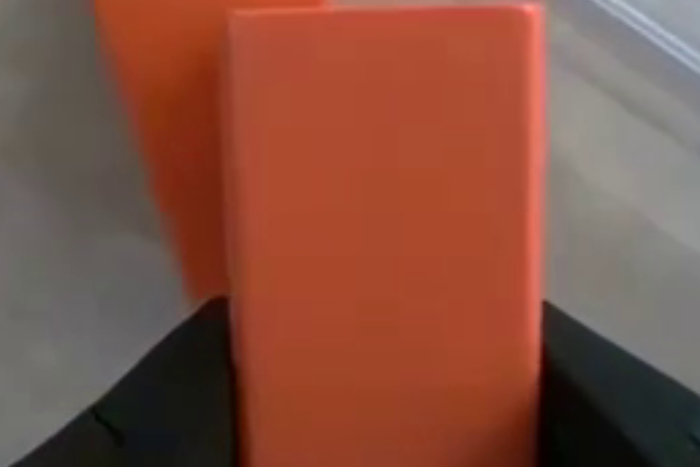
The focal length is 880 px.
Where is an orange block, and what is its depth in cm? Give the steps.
Position in the image: (386, 101)
Endpoints: (234, 306), (538, 306)
Size in the image = 538 - 234 = 304 px
True size ≈ 2.8 cm
Distance from the camera = focal length × true size / size in the image = 880 × 2.8 / 304 = 8.1 cm
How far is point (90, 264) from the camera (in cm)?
14.2
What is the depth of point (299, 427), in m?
0.083
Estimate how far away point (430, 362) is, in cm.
8.2
